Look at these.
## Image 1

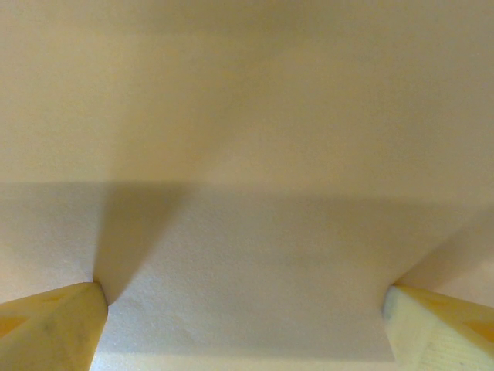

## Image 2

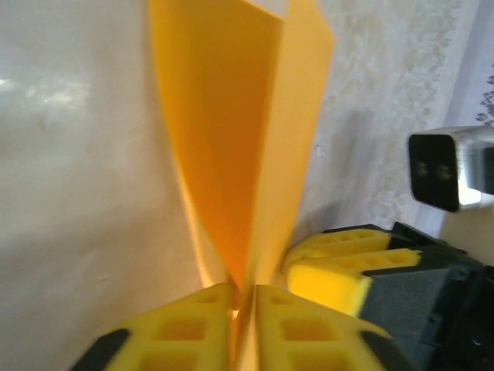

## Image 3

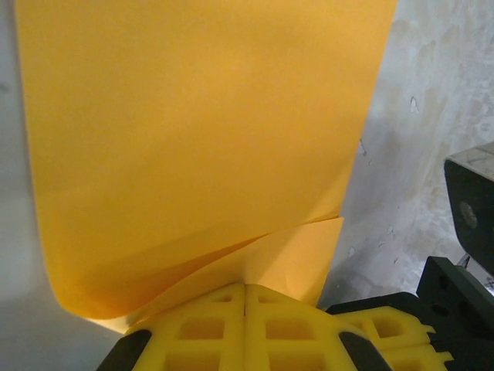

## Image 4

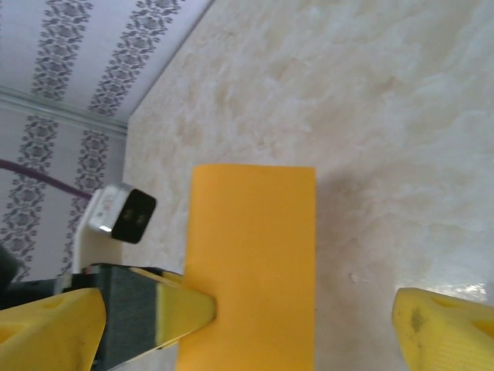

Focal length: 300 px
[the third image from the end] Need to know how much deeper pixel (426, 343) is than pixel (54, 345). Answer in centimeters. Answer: Around 6 cm, I think.
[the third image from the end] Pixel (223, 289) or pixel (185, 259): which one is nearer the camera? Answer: Looks like pixel (223, 289).
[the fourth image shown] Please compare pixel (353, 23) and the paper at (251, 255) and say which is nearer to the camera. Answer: The paper at (251, 255).
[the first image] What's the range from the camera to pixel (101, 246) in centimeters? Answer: About 8 cm from the camera.
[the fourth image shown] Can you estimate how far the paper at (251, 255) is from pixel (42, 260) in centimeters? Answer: About 72 cm.
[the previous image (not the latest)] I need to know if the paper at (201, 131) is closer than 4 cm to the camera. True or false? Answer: False
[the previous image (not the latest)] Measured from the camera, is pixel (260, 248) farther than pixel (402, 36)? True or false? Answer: False
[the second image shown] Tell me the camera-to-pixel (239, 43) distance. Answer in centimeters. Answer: That's 10 cm.
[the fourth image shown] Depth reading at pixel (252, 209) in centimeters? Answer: 21 cm from the camera.
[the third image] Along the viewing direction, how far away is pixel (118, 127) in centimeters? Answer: The camera is 5 cm from pixel (118, 127).
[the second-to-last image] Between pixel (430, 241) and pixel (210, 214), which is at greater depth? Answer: The farther one is pixel (430, 241).
